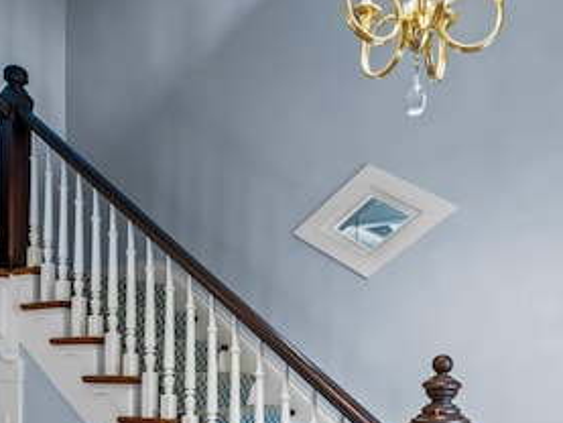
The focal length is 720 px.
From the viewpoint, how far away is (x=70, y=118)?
15.1 feet

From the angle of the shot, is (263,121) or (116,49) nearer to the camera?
(263,121)

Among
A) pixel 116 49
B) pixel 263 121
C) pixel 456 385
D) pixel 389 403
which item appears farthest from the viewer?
pixel 116 49

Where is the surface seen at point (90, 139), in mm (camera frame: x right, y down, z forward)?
(-1173, -436, 4444)

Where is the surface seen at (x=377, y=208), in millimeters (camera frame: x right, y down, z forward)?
(417, -9, 3125)

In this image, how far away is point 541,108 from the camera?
277 cm

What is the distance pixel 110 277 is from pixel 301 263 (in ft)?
2.90

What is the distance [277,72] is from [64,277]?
140 centimetres

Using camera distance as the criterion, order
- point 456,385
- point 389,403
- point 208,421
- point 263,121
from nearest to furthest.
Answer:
point 456,385, point 208,421, point 389,403, point 263,121

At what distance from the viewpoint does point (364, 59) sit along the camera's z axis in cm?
212

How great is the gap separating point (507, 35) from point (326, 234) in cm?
112

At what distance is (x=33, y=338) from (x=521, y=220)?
208 centimetres

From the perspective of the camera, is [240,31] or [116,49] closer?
[240,31]

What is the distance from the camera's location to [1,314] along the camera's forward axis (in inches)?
122

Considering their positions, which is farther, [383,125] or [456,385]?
[383,125]

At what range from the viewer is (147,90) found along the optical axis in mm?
4162

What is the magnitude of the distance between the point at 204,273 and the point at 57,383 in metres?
0.94

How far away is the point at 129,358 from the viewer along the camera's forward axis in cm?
279

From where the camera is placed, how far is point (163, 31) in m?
4.13

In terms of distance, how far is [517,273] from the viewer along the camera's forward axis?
2732 mm

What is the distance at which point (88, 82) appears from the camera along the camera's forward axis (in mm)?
4537

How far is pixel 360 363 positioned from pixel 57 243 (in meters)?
1.52

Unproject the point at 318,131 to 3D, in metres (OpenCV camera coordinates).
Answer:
(0.17, -0.37, 3.35)
